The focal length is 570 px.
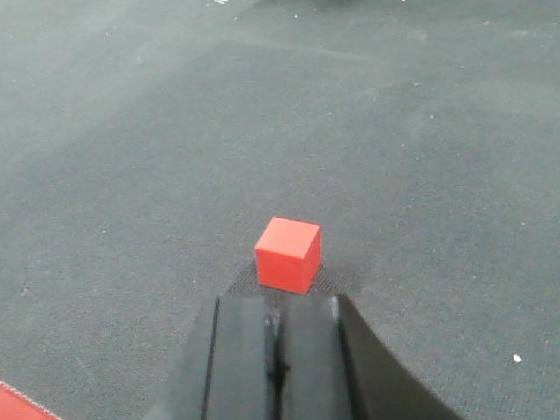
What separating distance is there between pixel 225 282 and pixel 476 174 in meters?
0.23

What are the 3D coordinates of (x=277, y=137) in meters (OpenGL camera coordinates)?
(-0.002, 0.071, -0.554)

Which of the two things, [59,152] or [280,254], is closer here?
[280,254]

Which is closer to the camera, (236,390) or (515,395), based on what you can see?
(236,390)

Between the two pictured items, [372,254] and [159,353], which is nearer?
[159,353]

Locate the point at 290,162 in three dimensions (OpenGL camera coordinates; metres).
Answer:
(0.009, 0.044, -0.520)

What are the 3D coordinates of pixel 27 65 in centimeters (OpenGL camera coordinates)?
(-32.7, 18.8, -73.2)

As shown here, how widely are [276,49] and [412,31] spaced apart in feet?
0.58

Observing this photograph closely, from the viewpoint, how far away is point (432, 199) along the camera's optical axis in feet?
1.53

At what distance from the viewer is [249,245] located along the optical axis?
435mm

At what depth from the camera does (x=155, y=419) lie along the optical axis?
0.08 metres

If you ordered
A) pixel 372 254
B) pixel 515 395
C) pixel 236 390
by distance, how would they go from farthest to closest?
pixel 372 254 → pixel 515 395 → pixel 236 390

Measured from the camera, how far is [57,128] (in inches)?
23.51

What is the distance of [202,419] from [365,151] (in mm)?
459

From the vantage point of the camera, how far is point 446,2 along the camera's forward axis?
0.81 meters

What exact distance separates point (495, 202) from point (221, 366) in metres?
0.41

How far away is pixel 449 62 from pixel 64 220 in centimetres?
45.5

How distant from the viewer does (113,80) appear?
682 mm

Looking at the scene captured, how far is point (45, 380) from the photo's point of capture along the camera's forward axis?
350 mm

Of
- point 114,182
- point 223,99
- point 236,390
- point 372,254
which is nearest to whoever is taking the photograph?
point 236,390

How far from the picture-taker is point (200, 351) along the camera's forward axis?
3.92 inches

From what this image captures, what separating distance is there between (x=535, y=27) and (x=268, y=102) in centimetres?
36.8

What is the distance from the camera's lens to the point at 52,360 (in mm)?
361
